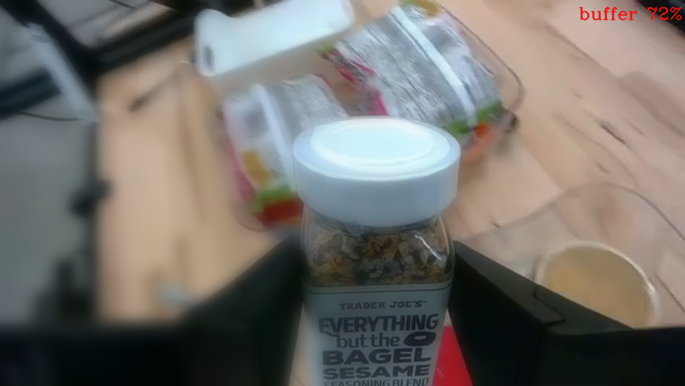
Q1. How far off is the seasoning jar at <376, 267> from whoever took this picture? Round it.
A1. About 3in.

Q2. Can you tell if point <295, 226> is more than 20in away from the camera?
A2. No

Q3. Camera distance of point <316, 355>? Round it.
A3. Around 4in.

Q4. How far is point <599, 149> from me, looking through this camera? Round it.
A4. 14in or so.

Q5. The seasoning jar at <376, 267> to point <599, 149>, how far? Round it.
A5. About 14in, straight-line.

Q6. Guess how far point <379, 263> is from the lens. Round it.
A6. I'd say 3in.

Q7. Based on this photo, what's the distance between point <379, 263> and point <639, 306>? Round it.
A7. Just about 7in.

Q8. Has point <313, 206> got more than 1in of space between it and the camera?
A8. Yes

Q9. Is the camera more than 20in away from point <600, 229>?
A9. No

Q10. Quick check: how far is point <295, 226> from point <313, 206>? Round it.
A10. I get 9in.

